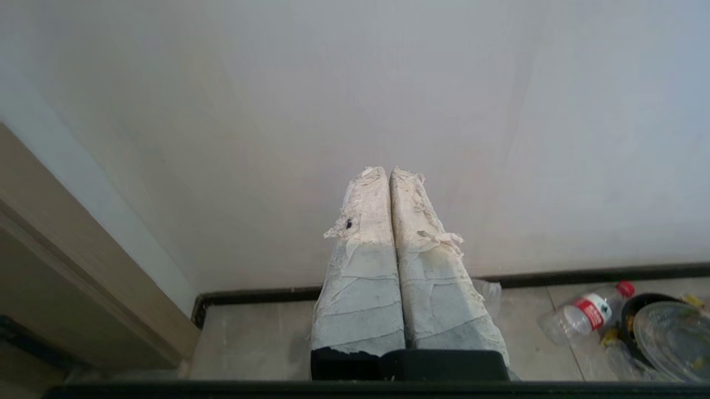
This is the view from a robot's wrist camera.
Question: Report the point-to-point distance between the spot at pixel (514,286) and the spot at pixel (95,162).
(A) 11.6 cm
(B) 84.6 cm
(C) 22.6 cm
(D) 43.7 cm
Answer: B

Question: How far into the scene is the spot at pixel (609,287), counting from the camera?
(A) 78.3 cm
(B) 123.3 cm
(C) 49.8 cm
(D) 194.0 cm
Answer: A

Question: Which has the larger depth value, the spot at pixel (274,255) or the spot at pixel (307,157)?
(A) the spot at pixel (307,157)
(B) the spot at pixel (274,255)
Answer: B

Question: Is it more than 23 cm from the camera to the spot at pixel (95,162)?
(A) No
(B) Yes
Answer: B

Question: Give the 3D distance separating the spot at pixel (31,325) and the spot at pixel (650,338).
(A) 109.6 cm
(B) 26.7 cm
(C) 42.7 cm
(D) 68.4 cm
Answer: A

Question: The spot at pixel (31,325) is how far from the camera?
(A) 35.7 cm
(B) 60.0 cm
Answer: B

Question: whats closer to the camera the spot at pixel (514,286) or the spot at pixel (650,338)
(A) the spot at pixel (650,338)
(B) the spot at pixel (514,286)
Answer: A

